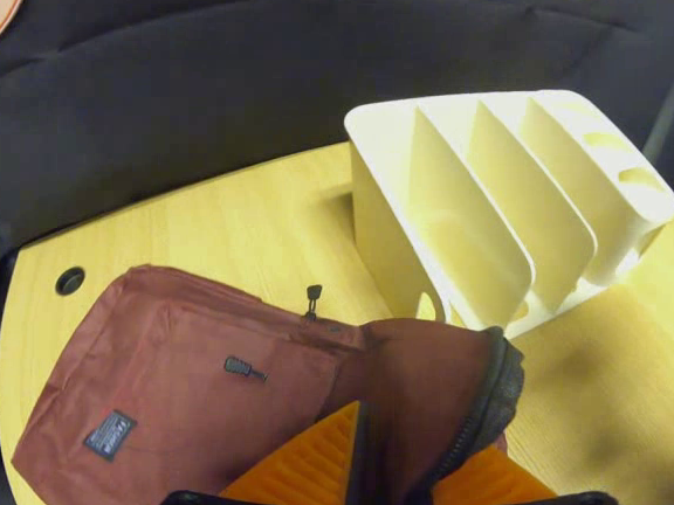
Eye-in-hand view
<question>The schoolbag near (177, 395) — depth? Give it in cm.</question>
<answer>28.3 cm</answer>
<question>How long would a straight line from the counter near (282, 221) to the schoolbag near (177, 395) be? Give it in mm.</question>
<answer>294 mm</answer>
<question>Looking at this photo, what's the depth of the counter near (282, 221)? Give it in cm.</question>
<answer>50.0 cm</answer>
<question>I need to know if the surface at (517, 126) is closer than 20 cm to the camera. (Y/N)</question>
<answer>N</answer>
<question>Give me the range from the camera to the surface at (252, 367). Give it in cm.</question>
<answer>31.3 cm</answer>
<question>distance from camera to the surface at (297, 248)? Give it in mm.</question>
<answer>465 mm</answer>
